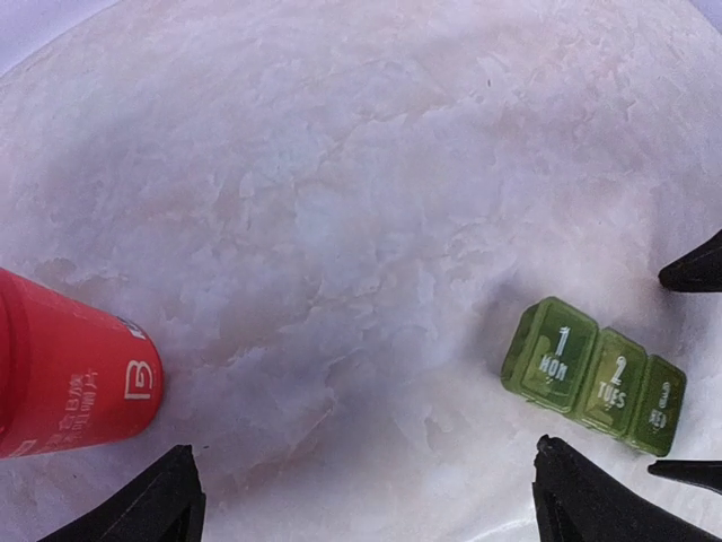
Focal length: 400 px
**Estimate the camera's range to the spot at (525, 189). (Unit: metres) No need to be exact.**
Approximately 0.18 m

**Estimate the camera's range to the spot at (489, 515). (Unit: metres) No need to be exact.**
Approximately 0.14 m

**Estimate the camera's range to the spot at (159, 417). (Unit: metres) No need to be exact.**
Approximately 0.14 m

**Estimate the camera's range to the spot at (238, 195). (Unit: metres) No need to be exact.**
Approximately 0.17 m

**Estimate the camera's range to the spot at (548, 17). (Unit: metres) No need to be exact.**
Approximately 0.23 m

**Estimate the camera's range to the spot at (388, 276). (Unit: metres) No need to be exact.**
Approximately 0.17 m

